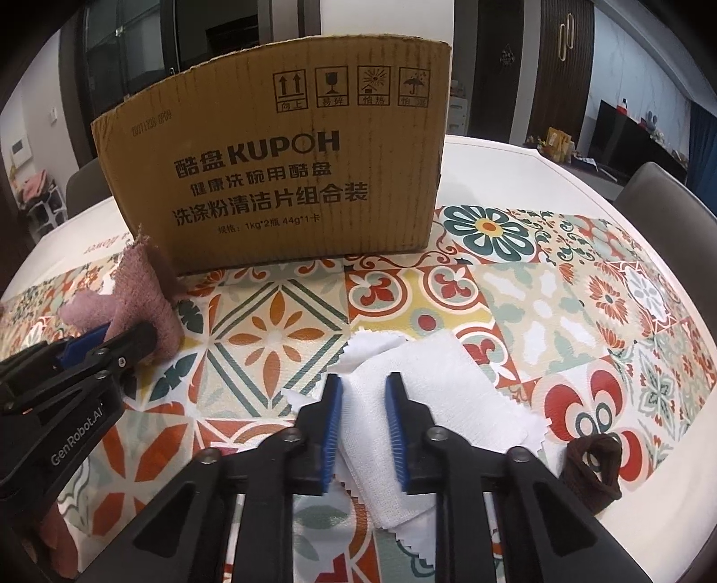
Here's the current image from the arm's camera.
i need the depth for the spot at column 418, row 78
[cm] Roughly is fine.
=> From where the picture was taken, the spot at column 418, row 78 is about 10 cm away.
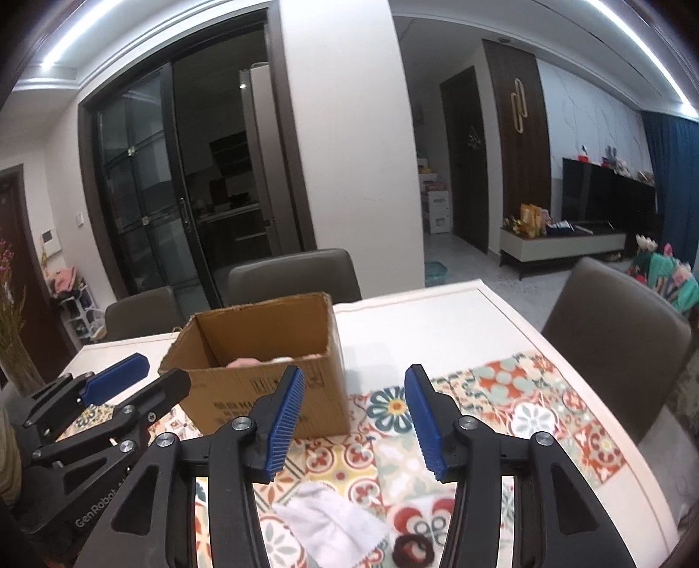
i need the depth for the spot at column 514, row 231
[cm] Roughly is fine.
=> From where the picture was taken, the spot at column 514, row 231 is about 205 cm away.
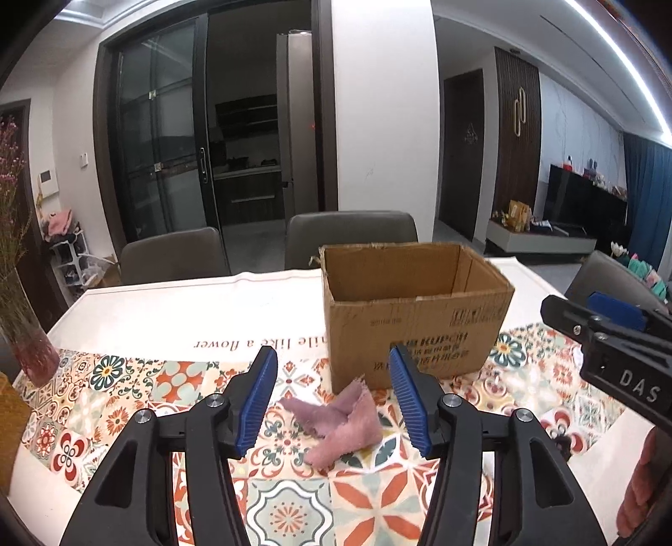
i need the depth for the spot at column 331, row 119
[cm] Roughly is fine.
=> From where the picture was taken, the spot at column 331, row 119 is about 114 cm away.
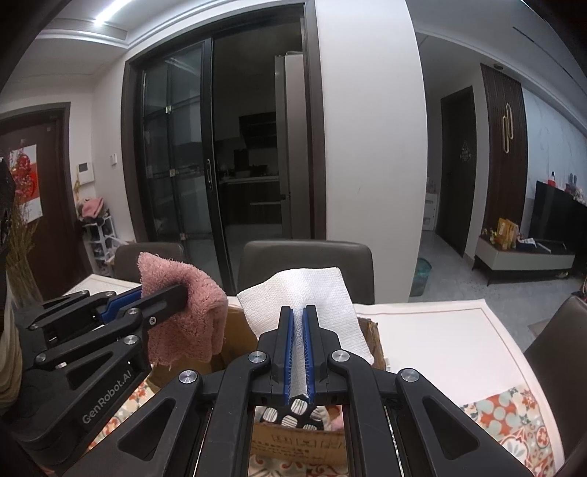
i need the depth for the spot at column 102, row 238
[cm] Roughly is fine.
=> From where the picture was taken, the spot at column 102, row 238 is about 142 cm away.
